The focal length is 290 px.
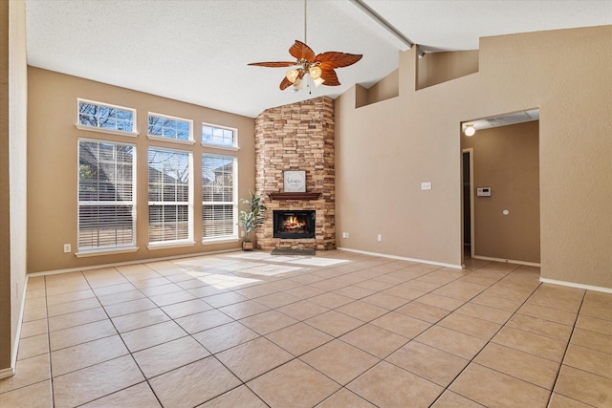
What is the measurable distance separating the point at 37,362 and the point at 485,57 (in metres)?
6.21

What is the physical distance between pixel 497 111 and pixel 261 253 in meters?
4.97

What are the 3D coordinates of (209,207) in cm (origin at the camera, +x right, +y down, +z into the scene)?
(-212, 8, 635)

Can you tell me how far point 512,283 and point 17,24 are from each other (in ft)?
19.8

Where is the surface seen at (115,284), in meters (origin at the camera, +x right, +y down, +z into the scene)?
(-2.61, 1.10, 3.94)

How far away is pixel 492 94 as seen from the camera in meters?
4.37

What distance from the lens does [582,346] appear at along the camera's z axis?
7.21 ft

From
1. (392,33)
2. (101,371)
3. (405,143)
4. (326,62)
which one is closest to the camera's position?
(101,371)

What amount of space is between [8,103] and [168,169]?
3.97m

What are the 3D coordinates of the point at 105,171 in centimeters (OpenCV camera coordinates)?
(-347, -56, 499)

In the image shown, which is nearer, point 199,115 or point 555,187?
point 555,187

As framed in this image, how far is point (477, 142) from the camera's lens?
573cm

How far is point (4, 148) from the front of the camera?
5.98ft

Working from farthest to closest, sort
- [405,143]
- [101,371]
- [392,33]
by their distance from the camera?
[405,143] → [392,33] → [101,371]

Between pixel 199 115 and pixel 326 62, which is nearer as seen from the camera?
pixel 326 62

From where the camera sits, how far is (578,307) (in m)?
3.00

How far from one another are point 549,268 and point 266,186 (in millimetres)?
5266

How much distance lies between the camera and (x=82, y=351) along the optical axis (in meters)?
2.16

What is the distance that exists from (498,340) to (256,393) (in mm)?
1916

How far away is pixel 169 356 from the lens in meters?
2.07

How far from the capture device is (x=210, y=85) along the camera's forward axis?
530cm

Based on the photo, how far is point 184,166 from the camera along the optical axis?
234 inches
